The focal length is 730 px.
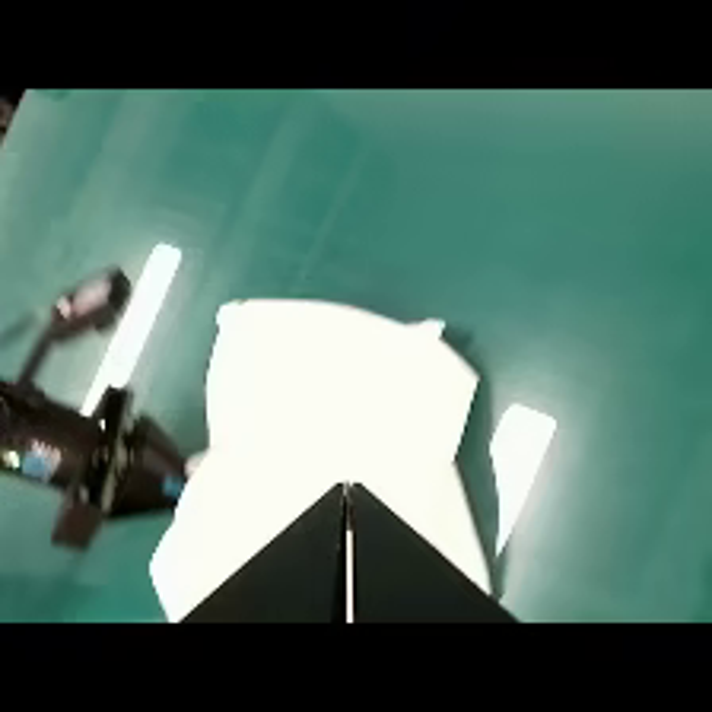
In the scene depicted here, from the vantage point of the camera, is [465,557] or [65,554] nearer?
[465,557]

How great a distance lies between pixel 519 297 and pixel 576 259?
4.1 cm

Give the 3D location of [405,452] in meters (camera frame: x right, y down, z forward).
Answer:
(0.060, 0.036, 0.458)

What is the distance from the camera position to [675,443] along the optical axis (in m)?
0.407

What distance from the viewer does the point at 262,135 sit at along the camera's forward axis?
2.016ft

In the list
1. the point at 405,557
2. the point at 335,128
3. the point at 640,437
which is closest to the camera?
the point at 405,557

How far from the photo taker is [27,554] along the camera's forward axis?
2.269ft

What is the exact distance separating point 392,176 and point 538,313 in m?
0.157

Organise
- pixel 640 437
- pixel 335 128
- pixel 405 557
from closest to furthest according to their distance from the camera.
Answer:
pixel 405 557 → pixel 640 437 → pixel 335 128

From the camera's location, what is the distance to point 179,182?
0.659m

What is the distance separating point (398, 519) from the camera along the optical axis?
0.144 metres

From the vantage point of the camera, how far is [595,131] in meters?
0.462

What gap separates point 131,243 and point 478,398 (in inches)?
14.72

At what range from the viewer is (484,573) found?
0.445 m

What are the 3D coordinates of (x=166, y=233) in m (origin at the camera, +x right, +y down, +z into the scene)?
(-0.128, -0.146, 0.657)

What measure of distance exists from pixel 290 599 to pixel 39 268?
0.719 metres

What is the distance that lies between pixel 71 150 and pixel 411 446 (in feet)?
1.705

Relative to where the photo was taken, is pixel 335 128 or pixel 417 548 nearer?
pixel 417 548

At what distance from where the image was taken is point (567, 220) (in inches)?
18.21

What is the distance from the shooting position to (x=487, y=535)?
1.486ft

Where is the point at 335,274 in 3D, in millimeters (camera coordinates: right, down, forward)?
(20, -91, 552)

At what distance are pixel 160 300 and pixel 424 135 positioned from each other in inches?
10.56

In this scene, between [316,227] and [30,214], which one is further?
[30,214]
